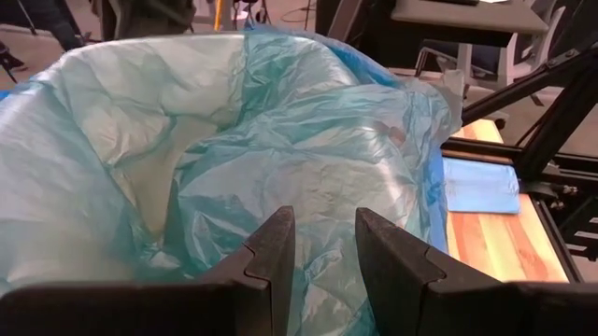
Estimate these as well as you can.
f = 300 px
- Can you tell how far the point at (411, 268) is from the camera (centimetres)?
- 6.5 centimetres
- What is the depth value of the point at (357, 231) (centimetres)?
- 10.2 centimetres
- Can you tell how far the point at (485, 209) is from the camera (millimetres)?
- 474 millimetres
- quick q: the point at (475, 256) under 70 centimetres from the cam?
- yes
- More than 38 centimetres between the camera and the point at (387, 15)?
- yes
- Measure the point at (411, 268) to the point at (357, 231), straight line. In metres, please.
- 0.037 metres
